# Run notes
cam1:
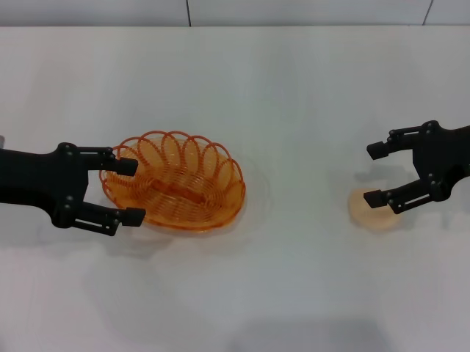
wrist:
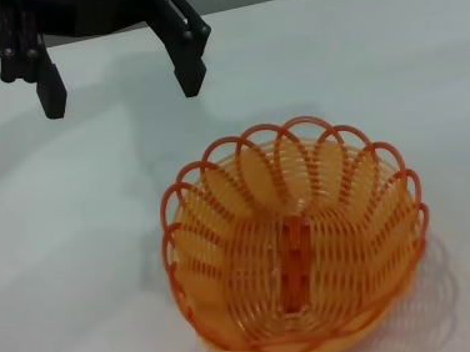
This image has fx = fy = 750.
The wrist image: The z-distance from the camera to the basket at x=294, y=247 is 44 cm.
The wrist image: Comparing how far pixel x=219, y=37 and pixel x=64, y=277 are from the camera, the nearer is pixel x=64, y=277.
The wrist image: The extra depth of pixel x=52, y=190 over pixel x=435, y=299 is 13 cm.
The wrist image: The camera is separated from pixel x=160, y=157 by 57 cm.
